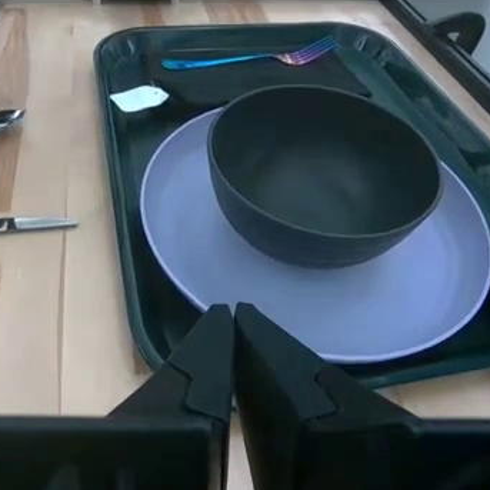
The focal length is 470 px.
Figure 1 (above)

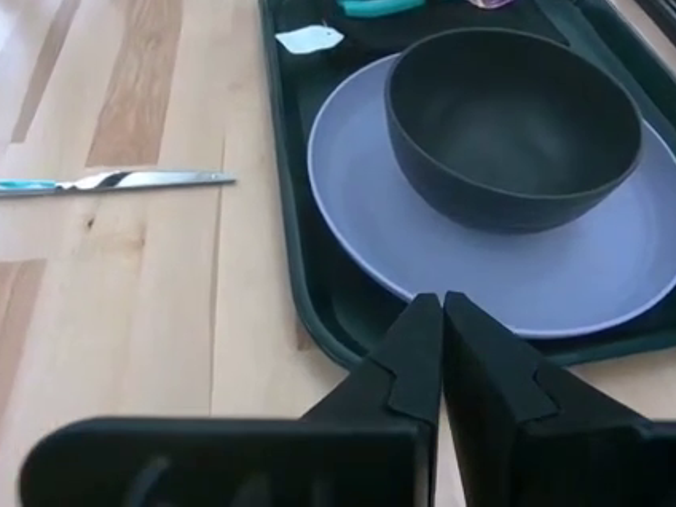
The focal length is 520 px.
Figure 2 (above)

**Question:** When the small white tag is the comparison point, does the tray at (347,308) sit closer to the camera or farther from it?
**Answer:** closer

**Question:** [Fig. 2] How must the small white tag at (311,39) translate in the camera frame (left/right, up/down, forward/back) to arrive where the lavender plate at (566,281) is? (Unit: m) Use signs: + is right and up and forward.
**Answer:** [0.170, -0.188, -0.121]

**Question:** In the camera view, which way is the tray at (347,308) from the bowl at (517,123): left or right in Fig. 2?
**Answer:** left

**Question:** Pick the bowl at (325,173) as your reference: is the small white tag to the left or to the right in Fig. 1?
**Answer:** left

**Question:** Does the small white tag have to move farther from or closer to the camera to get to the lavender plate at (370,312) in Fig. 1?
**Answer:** closer

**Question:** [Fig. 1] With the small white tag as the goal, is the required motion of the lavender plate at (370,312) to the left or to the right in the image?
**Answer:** left

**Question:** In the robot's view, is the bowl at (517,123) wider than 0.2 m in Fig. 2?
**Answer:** No

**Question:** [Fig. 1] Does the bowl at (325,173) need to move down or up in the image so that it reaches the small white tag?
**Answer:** up

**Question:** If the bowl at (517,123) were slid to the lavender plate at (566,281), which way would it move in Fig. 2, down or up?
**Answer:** down

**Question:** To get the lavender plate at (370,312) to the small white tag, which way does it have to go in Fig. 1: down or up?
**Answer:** up

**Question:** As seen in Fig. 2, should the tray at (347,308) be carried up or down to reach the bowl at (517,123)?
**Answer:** up

